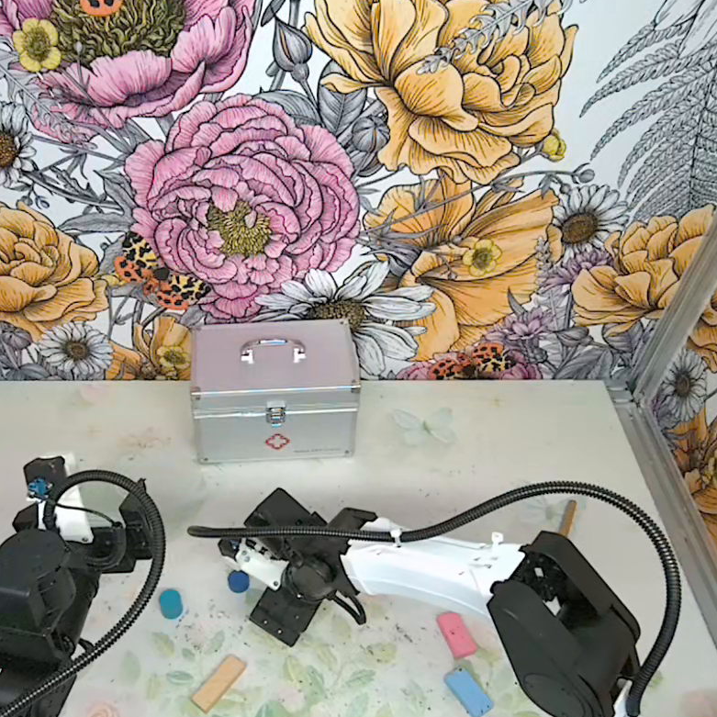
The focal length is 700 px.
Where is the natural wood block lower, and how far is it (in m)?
(213, 688), 0.876 m
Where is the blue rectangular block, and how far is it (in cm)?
(478, 708), 85.6 cm
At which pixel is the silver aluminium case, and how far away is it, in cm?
(270, 394), 103.5 cm
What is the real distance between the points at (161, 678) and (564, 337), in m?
0.87
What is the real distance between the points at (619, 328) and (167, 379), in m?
0.79
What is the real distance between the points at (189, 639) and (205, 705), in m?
0.10
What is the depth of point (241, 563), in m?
0.87
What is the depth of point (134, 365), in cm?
123.8
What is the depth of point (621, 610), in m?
0.56
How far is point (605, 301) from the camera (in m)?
1.15
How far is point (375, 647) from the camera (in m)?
0.93
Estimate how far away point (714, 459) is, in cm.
109.6
